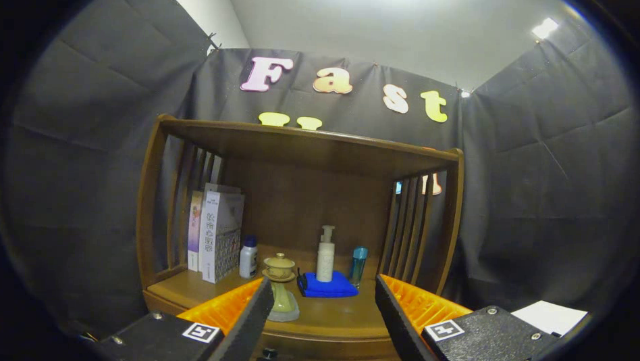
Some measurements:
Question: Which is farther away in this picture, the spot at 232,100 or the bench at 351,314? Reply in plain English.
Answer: Out of the spot at 232,100 and the bench at 351,314, the one further from the camera is the spot at 232,100.

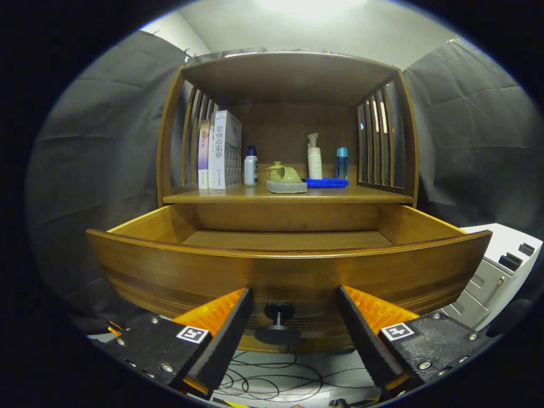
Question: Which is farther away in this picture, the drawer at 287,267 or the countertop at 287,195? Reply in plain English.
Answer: Out of the drawer at 287,267 and the countertop at 287,195, the one further from the camera is the countertop.

